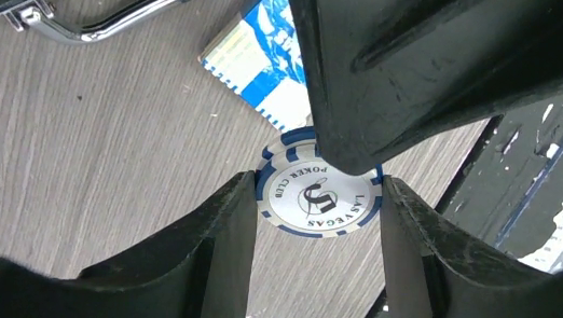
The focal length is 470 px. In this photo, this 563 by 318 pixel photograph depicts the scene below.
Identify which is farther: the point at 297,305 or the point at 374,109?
the point at 297,305

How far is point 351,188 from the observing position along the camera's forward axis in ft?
0.469

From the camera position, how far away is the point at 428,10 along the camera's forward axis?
77 mm

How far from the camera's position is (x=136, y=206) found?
1.009ft

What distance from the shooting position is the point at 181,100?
0.277m

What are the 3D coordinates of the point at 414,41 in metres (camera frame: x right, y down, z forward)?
(0.025, -0.022, 0.085)

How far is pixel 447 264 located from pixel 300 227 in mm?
85

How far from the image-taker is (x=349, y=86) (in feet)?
0.316

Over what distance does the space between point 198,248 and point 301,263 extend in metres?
0.271

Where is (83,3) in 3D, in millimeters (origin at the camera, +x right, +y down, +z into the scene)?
(-102, -80, 244)

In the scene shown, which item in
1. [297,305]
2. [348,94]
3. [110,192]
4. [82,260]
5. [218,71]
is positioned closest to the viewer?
[348,94]

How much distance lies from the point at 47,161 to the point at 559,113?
0.336 m

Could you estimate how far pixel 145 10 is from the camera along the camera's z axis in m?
0.239

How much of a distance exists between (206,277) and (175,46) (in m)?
0.203

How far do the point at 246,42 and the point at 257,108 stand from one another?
3.8 cm

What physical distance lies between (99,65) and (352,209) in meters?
0.178

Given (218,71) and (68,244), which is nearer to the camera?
(218,71)

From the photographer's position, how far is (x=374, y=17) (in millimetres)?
83

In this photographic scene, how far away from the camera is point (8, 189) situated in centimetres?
29.1

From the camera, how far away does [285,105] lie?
26.2 centimetres

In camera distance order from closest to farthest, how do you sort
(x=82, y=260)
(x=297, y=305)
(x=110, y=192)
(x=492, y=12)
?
1. (x=492, y=12)
2. (x=110, y=192)
3. (x=82, y=260)
4. (x=297, y=305)

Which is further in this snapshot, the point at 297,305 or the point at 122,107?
the point at 297,305

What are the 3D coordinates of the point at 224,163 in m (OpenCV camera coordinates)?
(-0.035, 0.002, 0.301)
